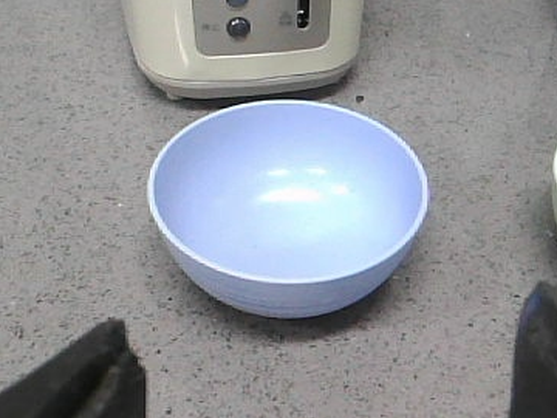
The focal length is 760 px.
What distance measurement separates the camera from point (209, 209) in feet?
1.316

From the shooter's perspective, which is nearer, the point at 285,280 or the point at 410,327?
the point at 285,280

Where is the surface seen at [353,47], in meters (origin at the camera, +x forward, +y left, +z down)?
(0.495, -0.049, -0.105)

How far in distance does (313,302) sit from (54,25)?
1.151 ft

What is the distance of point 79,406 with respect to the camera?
0.090 m

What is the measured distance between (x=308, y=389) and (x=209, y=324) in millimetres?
60

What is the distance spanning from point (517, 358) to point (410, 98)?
410 millimetres

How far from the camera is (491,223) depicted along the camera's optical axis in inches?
16.67

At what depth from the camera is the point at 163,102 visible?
506mm

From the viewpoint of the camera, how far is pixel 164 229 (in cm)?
33.7

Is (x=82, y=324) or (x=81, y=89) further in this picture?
(x=81, y=89)

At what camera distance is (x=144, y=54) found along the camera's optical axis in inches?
19.01

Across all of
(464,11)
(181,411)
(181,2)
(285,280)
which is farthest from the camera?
(464,11)

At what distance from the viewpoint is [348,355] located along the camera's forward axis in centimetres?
35.7

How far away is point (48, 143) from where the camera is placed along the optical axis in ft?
1.556

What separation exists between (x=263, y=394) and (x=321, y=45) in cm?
23.1

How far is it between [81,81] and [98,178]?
10.3 cm

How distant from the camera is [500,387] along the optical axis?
34.2 centimetres

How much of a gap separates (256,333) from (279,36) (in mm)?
191

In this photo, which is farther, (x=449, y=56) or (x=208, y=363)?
(x=449, y=56)

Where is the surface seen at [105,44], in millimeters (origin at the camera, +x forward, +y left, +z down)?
(561, 122, -118)

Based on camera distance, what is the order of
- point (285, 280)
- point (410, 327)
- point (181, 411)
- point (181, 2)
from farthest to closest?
point (181, 2) > point (410, 327) > point (181, 411) > point (285, 280)

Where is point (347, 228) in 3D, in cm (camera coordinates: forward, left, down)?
(40.3, -3.7, 1.0)
